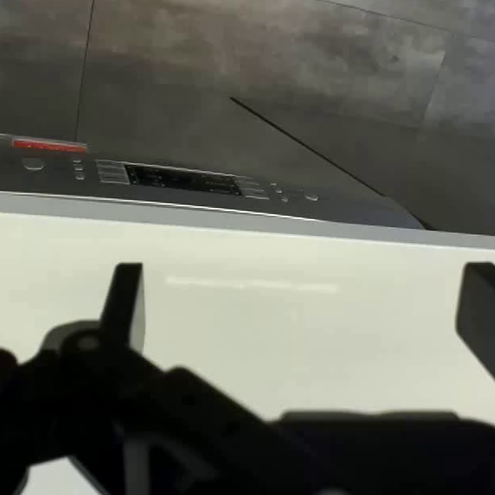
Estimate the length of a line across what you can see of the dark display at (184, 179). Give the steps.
Actual span ~ 11.6 cm
Endpoints: (127, 173), (236, 185)
Apparent span = sqrt((236 - 127)**2 + (185 - 173)**2) = 110 px
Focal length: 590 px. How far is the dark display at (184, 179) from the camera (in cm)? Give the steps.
Distance = focal length * actual span / apparent span = 590 * 11.6 / 110 = 62.2 cm
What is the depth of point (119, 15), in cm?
125.8
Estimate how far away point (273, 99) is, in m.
1.43
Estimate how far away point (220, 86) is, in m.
1.38
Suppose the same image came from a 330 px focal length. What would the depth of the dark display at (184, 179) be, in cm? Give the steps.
Distance = focal length * actual span / apparent span = 330 * 11.6 / 110 = 34.8 cm
